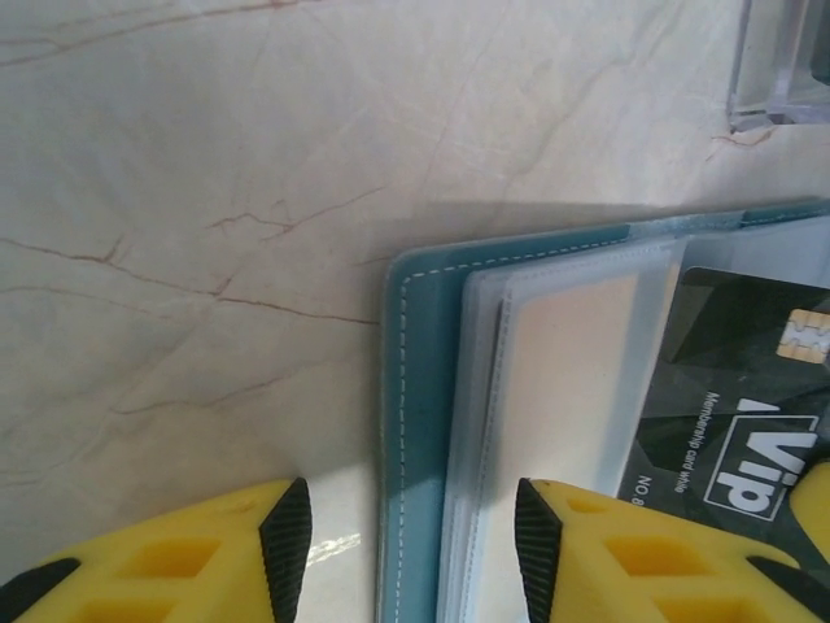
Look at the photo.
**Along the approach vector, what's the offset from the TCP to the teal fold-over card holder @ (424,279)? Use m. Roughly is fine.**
0.01 meters

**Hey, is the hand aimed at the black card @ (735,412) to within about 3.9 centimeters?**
No

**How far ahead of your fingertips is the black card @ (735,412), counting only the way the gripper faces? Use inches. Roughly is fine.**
1 inch

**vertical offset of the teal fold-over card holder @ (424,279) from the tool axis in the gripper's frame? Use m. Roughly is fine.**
0.04 meters up

